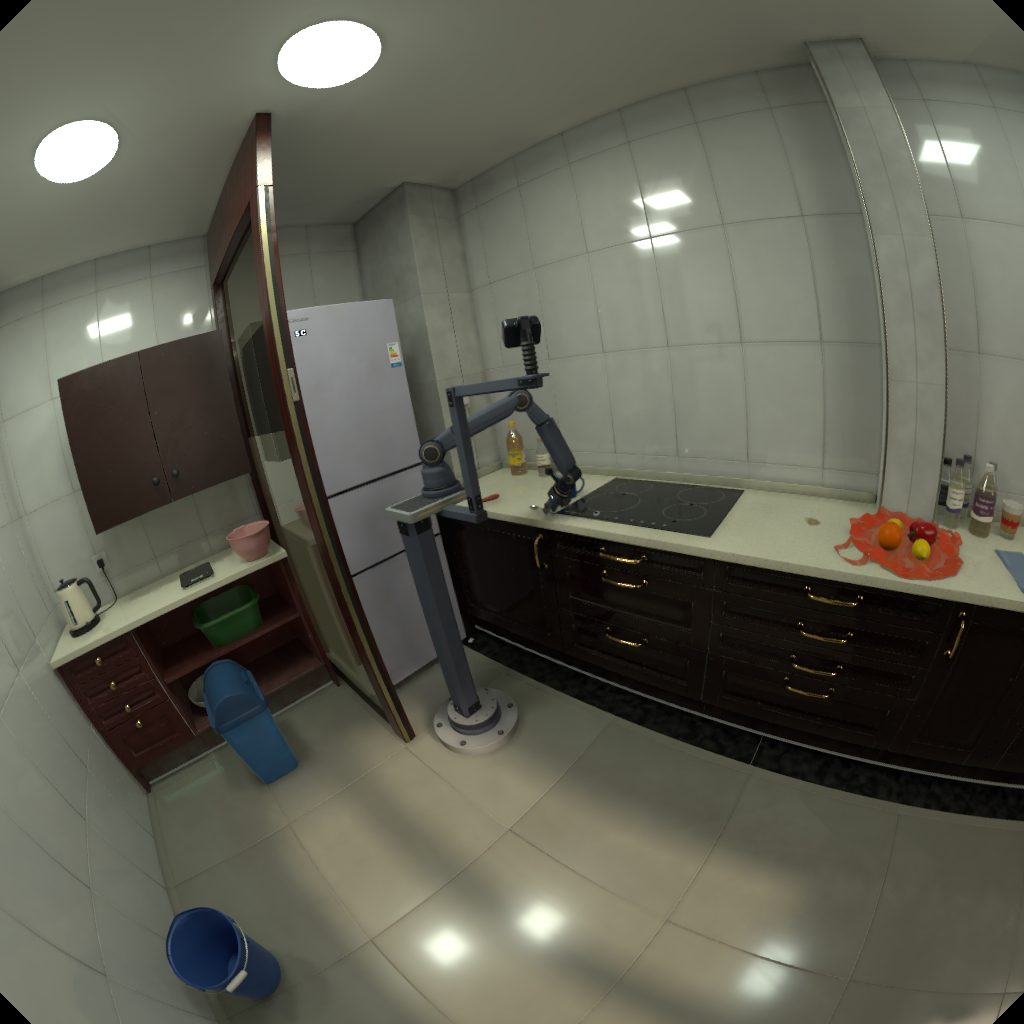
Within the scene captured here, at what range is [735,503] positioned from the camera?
1.36 metres

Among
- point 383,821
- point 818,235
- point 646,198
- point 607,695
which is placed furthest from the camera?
point 607,695

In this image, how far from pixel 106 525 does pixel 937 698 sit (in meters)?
2.95

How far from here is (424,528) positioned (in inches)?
50.79

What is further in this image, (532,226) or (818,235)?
(532,226)

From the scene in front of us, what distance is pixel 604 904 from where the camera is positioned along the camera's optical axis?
81.7 cm

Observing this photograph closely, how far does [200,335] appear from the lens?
1342 mm

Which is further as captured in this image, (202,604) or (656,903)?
(202,604)

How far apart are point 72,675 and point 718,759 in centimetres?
256.8

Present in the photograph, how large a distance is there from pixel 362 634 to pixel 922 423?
6.481 ft

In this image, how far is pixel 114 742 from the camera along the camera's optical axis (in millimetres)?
1069

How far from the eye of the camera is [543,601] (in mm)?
1759

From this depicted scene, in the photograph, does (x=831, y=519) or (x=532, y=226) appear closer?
(x=831, y=519)

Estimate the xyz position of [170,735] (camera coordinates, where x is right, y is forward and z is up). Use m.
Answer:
(-1.555, 1.291, -1.018)

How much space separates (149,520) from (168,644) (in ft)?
2.10

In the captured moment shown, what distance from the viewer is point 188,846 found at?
949 mm

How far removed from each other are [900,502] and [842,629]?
0.48 m

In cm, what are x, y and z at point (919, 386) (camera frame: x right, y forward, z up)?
(121.7, 80.5, 37.5)

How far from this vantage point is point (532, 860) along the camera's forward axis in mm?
1004

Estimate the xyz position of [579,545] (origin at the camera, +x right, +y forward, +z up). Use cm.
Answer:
(24.1, 149.9, -12.0)

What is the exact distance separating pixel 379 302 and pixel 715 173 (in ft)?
4.73

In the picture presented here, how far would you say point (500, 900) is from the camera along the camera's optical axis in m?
0.88

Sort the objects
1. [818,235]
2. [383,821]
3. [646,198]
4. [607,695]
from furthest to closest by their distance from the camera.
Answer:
[607,695]
[646,198]
[383,821]
[818,235]
